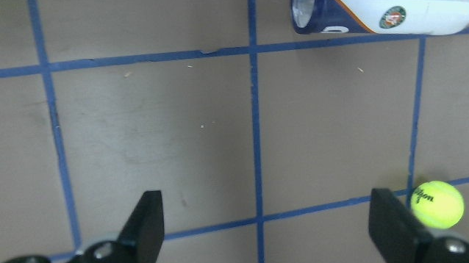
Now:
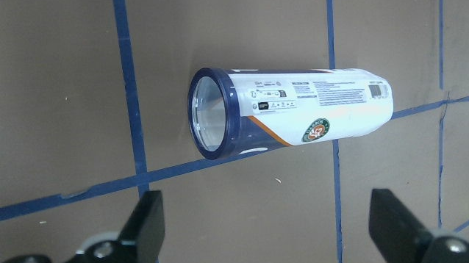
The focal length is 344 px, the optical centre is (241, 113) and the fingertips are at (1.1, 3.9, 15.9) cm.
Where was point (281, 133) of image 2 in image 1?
[360, 14]
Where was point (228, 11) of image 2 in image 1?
out of view
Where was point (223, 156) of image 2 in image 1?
[311, 28]
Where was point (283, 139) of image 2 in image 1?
[361, 20]
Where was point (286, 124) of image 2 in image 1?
[364, 6]
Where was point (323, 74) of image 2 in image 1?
out of view
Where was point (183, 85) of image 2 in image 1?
out of view
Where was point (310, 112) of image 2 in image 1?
out of view
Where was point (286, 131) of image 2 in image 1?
[364, 13]
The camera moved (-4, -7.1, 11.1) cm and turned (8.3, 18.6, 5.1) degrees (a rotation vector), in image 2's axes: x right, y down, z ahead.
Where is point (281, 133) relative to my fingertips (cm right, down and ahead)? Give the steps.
Same point in image 1: (360, 14)
Lens distortion: small
With the camera's turn undone = (360, 14) rotated by (-8.3, -18.6, -5.1) degrees = (236, 66)
Shift in y = 66 - 133 = -67 px
Pixels from centre = 66 - 113 = -47 px
Depth = (focal length * move down - pixels from centre * move ahead) / shift = (344 * (-7.1) - (-47) * 11.1) / (-67) = (-2442.4 - (-521.7)) / (-67) = -1920.7 / (-67) = 28.7 cm
Right of the camera = (x - centre x) * depth / focal length = (281 - 241) * 28.7 / 344 = 3.3 cm
Down from the camera = (y - centre y) * depth / focal length = (133 - 113) * 28.7 / 344 = 1.7 cm
Offset = (right, down, depth) - fingertips = (3.3, 1.7, 28.7) - (1.1, 3.9, 15.9) = (2.2, -2.2, 12.8) cm
Is that point where the fingertips would close? no
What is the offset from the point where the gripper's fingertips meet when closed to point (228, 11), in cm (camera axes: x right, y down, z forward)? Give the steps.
Same point in image 1: out of view, so can't triangulate
Estimated depth ~ 33.5 cm
Right of the camera = (x - centre x) * depth / focal length = (228 - 241) * 33.5 / 344 = -1.3 cm
Down from the camera = (y - centre y) * depth / focal length = (11 - 113) * 33.5 / 344 = -9.9 cm
Offset = (right, down, depth) - fingertips = (-1.3, -9.9, 33.5) - (1.1, 3.9, 15.9) = (-2.4, -13.8, 17.6) cm
Is that point where the fingertips would close? no
